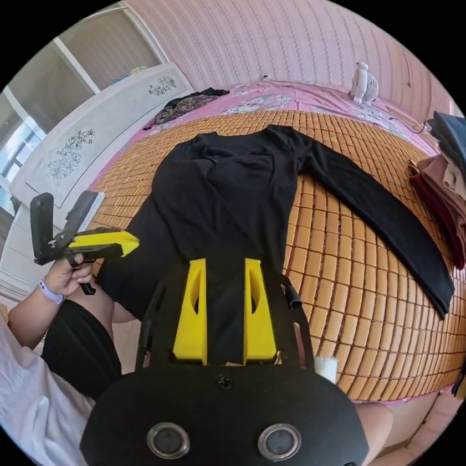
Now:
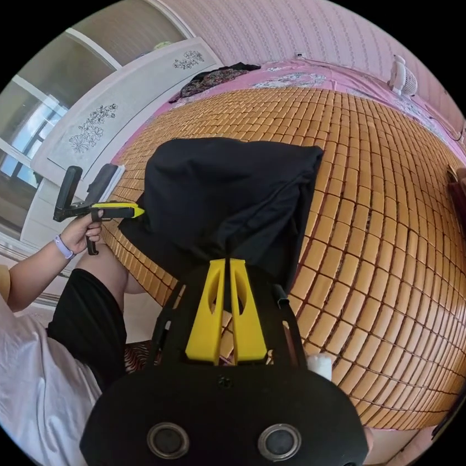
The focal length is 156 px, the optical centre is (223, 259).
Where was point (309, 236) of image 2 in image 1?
[291, 245]
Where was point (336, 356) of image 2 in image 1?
[335, 342]
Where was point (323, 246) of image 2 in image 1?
[305, 251]
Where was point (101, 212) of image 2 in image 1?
moved
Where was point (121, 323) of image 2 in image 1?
[114, 353]
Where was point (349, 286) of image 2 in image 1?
[333, 281]
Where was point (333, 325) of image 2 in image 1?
[326, 316]
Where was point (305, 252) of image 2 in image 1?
[290, 259]
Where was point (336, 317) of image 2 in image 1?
[327, 309]
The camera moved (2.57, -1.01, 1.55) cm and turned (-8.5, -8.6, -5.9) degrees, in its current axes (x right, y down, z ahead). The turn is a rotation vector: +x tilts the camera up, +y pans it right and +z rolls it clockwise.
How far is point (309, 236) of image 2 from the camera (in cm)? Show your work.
In image 1: (291, 245)
Lens distortion: too large to triangulate
Depth ≈ 17.9 cm
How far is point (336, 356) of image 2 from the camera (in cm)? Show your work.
In image 1: (335, 342)
Lens distortion: too large to triangulate
Depth ≈ 12.7 cm
